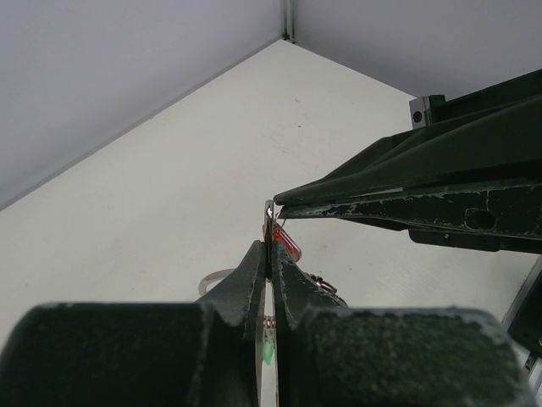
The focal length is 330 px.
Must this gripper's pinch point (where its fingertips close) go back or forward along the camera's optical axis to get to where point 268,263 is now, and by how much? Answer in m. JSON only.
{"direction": "back", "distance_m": 0.028}

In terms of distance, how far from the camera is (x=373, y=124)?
64.6 centimetres

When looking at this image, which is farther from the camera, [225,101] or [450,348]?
[225,101]

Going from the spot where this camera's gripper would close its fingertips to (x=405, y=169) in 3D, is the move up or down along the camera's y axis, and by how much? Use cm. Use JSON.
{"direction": "up", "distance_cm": 3.3}

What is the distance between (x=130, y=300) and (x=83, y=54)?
427 mm

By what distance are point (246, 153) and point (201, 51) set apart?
294 mm

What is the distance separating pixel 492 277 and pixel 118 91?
2.347 ft

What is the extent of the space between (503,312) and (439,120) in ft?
1.239

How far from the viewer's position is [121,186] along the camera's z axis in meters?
0.595

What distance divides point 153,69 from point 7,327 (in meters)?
0.517

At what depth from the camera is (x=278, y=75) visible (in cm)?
75.9

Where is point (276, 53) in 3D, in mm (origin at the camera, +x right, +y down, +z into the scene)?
(13, -375, 811)

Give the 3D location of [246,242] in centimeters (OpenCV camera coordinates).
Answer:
(-3.8, 5.5, 51.2)

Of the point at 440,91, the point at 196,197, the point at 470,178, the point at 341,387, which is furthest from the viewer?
the point at 440,91

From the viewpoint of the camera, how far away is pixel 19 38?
0.495 m

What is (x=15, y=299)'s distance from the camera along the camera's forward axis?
48.2 cm

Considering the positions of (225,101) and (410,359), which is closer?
(410,359)

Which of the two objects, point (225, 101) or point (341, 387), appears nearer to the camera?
point (341, 387)

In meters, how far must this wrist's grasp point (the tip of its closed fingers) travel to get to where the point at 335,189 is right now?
0.038

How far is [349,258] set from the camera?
0.486 m

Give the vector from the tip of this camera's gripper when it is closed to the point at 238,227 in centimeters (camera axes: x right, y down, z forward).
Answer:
(-5.2, 1.5, 37.9)

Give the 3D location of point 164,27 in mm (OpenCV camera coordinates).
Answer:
(-210, -353, 648)

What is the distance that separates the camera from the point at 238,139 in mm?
644

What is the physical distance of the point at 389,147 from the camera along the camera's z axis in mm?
175

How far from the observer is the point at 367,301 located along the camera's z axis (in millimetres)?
448

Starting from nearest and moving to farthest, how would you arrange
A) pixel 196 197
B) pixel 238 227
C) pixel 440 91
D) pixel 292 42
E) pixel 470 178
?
pixel 470 178 → pixel 238 227 → pixel 196 197 → pixel 440 91 → pixel 292 42

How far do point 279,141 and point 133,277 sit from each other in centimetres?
35.0
